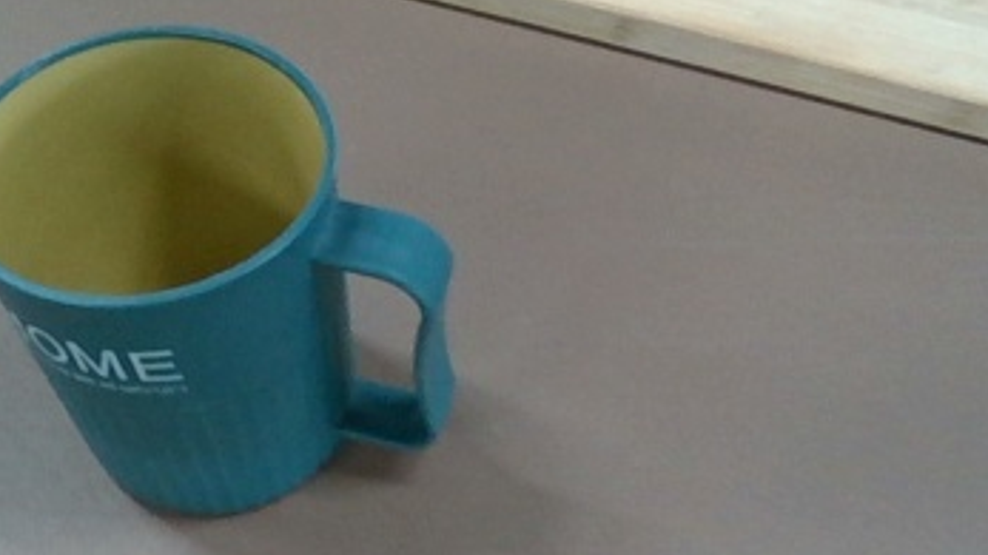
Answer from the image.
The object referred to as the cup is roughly 118 mm long.
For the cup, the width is 76 mm.
